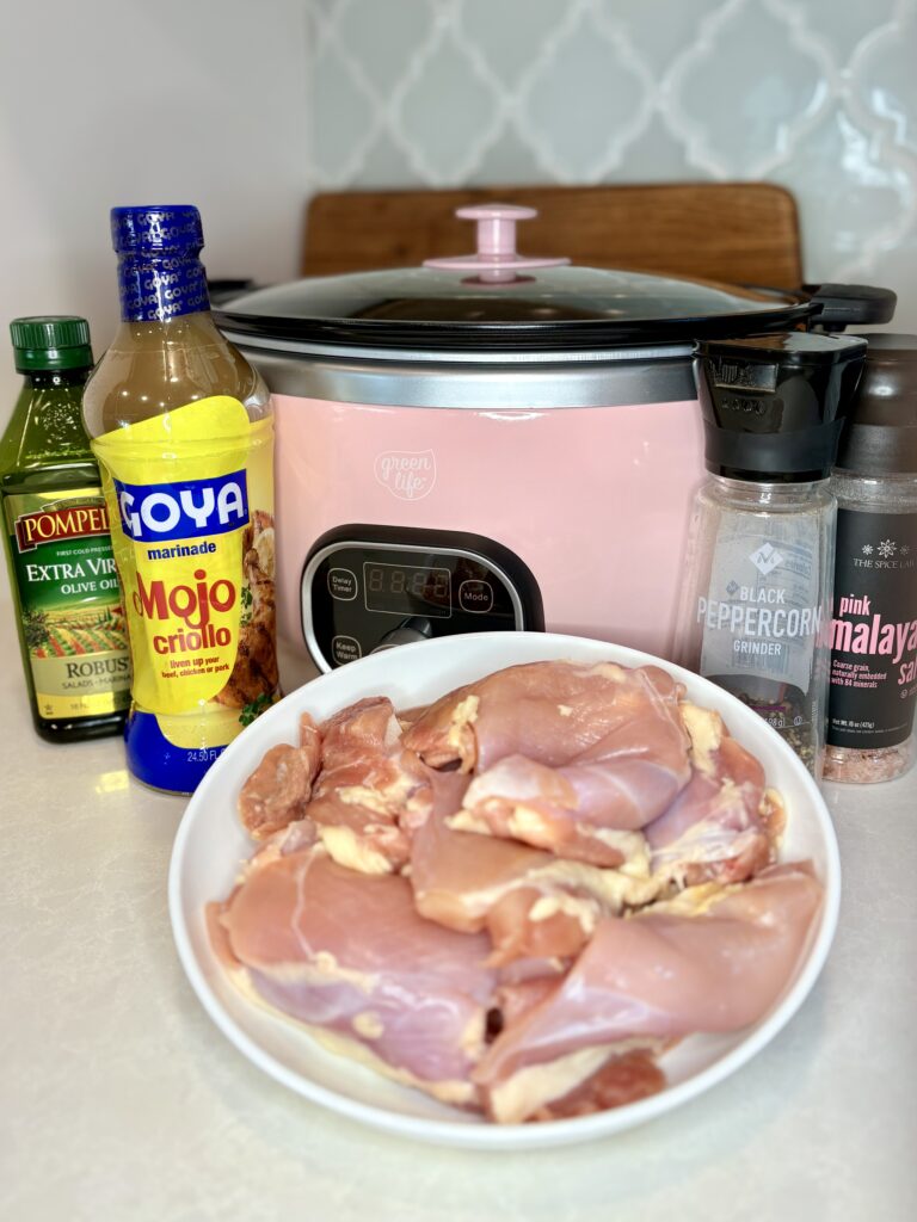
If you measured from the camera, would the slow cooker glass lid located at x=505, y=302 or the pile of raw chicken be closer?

pile of raw chicken

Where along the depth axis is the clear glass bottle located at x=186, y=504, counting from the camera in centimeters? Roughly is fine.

79

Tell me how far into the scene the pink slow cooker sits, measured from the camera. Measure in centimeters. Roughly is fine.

80

